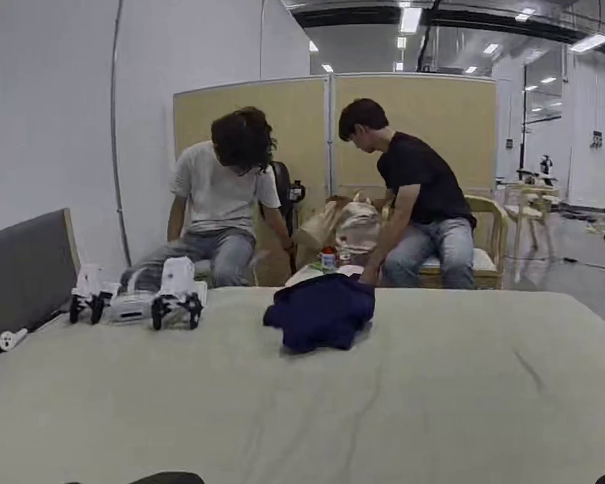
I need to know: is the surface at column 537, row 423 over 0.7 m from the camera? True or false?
false
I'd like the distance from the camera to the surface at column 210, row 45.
2.64 m
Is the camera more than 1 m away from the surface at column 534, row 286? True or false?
true
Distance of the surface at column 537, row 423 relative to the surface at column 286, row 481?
0.43 m
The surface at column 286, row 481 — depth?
0.43 m
